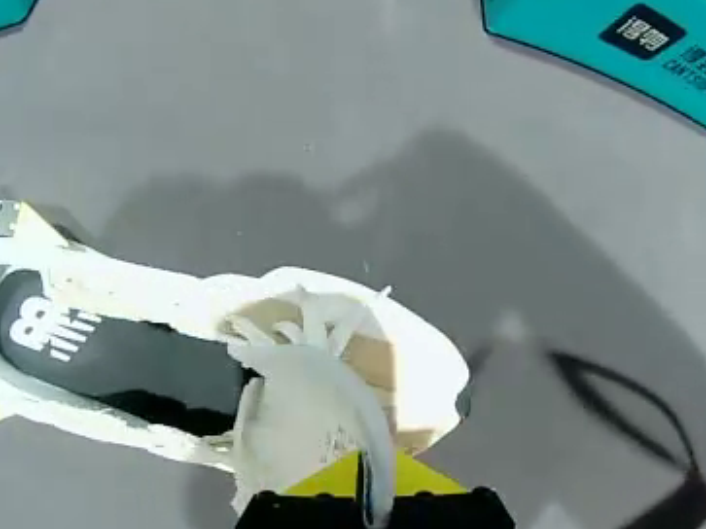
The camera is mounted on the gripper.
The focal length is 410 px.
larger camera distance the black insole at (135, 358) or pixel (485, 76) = Pixel (485, 76).
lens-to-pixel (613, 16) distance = 8 inches.
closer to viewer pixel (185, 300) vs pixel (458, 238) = Pixel (185, 300).
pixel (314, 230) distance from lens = 9 inches.
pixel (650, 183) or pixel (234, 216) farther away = Pixel (650, 183).
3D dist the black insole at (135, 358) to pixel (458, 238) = 8 inches.
